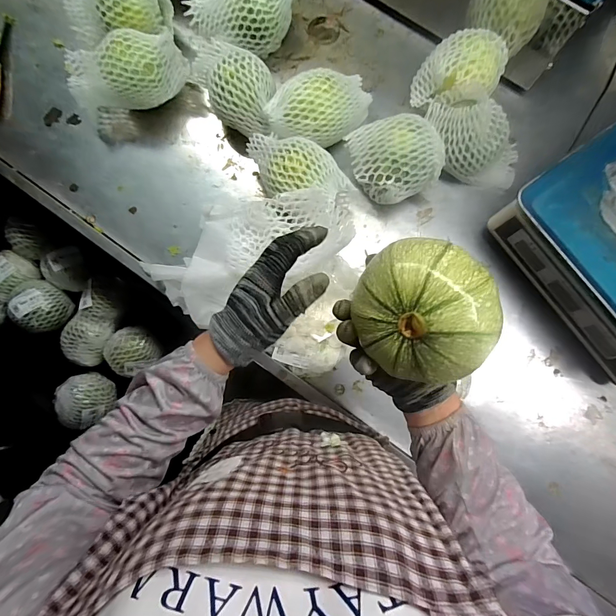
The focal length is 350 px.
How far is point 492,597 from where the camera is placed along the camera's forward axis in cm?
18.1

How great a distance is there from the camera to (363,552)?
0.650 ft

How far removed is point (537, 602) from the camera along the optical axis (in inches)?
10.55

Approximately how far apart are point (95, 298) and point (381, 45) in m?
0.716

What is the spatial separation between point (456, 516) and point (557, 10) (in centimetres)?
75.0

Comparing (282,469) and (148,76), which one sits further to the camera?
(148,76)

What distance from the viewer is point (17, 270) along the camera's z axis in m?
0.737

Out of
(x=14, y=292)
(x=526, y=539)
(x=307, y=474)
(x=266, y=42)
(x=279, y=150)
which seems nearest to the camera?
(x=307, y=474)

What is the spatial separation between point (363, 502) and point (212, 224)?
427 millimetres

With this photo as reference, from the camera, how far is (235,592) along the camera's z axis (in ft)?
0.601

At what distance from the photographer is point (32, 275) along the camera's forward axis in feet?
2.466

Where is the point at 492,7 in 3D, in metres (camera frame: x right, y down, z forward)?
(0.284, -0.462, 0.543)

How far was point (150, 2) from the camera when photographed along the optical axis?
0.560 metres

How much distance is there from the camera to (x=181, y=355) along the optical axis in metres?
0.317

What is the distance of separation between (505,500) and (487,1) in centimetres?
69.5

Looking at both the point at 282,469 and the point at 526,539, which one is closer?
the point at 282,469

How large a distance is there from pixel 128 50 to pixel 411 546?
2.320 feet

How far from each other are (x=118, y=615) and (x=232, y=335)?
0.187m

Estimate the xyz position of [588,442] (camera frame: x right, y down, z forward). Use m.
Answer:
(0.424, 0.203, 0.533)

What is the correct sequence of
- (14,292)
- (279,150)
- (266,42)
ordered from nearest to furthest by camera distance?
(279,150) → (266,42) → (14,292)

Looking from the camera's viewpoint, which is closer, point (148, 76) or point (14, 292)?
point (148, 76)

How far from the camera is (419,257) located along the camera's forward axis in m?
0.255

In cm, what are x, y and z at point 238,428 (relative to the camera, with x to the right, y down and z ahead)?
(-8.9, 15.3, 44.7)
